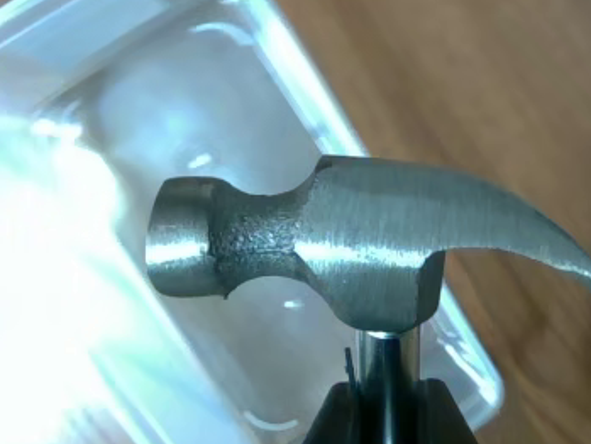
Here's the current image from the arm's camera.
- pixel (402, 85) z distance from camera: 15.0 inches.
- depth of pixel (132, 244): 15.9 inches.
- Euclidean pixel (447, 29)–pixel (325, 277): 13.8 inches.
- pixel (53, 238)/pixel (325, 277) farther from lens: Pixel (53, 238).
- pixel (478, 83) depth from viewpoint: 14.9 inches.
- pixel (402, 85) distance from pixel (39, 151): 9.9 inches.
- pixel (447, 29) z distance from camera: 14.8 inches.
